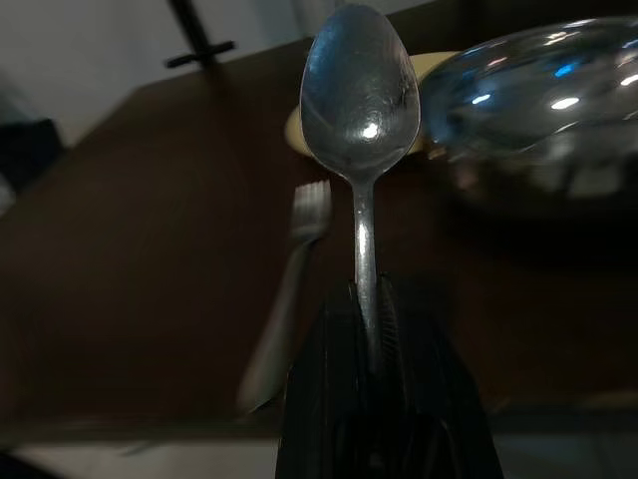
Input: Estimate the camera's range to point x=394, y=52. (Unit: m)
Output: Maybe 0.135 m.
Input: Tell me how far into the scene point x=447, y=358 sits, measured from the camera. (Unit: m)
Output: 0.075 m.
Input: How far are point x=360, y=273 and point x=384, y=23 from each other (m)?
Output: Straight line: 0.094 m.
